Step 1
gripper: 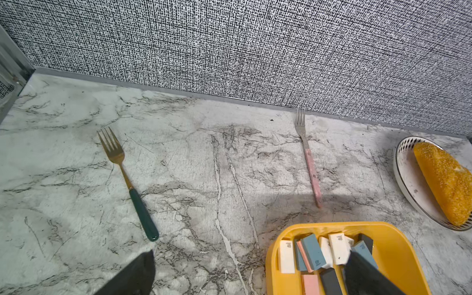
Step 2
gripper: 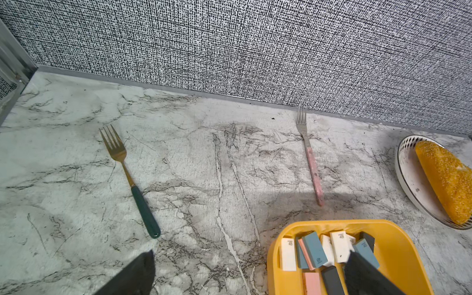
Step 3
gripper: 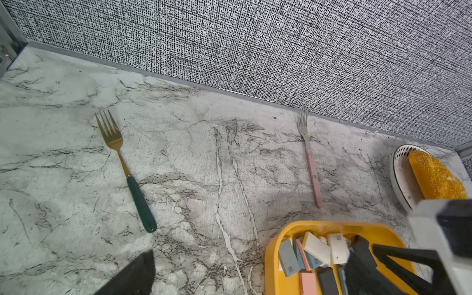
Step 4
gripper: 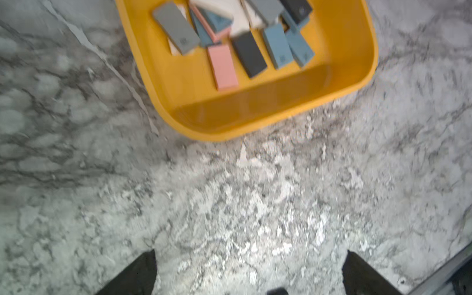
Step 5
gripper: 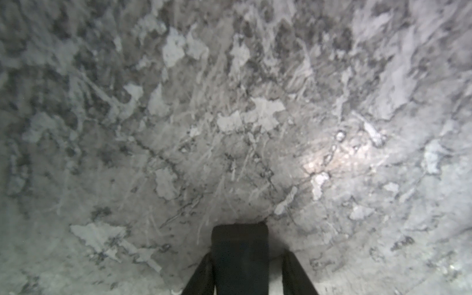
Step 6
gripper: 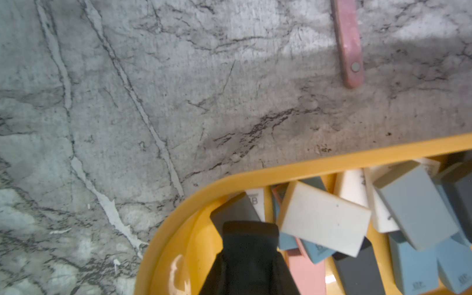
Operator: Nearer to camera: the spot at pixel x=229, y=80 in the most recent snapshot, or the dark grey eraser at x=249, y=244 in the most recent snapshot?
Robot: the dark grey eraser at x=249, y=244 in the most recent snapshot
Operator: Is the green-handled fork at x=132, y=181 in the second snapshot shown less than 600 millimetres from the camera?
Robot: yes
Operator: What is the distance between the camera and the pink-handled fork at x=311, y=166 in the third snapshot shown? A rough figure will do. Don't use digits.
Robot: three hundred eighty-seven millimetres
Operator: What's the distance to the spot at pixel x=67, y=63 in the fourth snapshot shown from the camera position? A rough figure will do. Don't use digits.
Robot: one hundred ninety-three millimetres
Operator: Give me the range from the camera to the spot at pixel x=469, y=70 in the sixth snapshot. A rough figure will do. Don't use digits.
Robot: one hundred twenty-six millimetres
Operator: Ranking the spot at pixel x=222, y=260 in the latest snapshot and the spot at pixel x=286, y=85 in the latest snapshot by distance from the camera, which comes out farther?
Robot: the spot at pixel x=286, y=85 in the latest snapshot
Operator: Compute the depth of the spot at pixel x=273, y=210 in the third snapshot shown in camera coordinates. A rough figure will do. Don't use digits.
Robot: three hundred thirty-five millimetres
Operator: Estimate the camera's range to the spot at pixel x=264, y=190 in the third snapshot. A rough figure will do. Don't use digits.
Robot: three hundred forty-six millimetres
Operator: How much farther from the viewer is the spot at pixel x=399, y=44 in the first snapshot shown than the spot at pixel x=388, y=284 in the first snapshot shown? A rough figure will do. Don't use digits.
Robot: two hundred ninety-four millimetres
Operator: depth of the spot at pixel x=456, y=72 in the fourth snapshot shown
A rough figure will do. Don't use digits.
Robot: three hundred twenty-nine millimetres
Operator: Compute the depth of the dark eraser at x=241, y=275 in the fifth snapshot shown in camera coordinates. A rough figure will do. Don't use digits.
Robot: seventy-nine millimetres
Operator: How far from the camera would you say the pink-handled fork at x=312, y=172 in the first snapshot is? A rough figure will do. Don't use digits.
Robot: three hundred eighty-four millimetres
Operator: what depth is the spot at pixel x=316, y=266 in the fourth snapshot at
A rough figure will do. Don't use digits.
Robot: two hundred forty-two millimetres
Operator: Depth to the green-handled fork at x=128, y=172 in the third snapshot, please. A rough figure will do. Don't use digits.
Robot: two hundred ninety-seven millimetres
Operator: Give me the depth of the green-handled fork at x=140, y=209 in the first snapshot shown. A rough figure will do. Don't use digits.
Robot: two hundred ninety-nine millimetres
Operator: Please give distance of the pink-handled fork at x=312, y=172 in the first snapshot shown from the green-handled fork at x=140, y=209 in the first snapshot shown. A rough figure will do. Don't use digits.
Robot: three hundred ten millimetres
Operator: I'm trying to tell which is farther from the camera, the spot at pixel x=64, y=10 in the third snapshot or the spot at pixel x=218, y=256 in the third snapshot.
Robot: the spot at pixel x=64, y=10 in the third snapshot
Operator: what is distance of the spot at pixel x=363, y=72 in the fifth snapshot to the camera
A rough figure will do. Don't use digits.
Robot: sixty-six millimetres
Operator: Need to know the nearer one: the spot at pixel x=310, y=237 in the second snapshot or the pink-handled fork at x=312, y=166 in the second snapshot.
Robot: the spot at pixel x=310, y=237 in the second snapshot
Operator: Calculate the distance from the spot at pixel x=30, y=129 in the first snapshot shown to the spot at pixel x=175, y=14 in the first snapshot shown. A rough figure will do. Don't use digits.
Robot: two hundred eighty-nine millimetres
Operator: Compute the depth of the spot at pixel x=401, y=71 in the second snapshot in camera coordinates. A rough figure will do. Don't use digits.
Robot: four hundred seven millimetres
